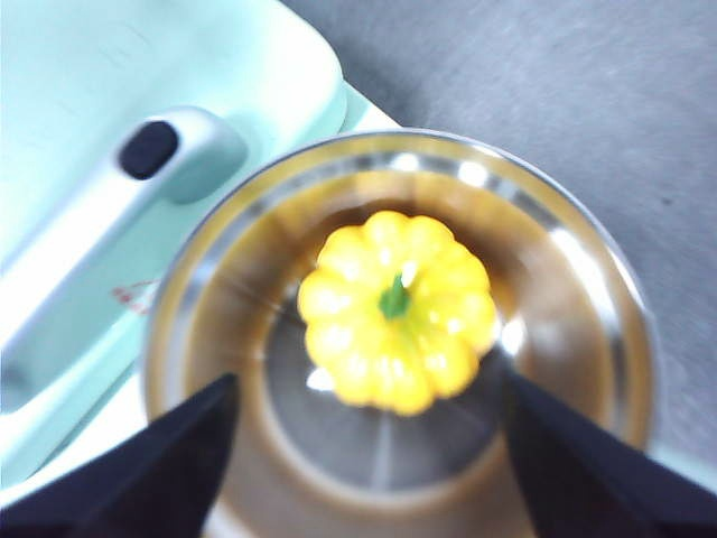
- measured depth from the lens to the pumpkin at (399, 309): 18.3 centimetres
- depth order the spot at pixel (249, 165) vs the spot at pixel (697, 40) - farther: the spot at pixel (697, 40)
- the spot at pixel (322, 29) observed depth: 31.5 centimetres
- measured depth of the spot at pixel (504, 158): 15.1 centimetres
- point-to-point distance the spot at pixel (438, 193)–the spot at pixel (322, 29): 19.4 centimetres
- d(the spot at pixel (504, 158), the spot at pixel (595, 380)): 7.5 centimetres
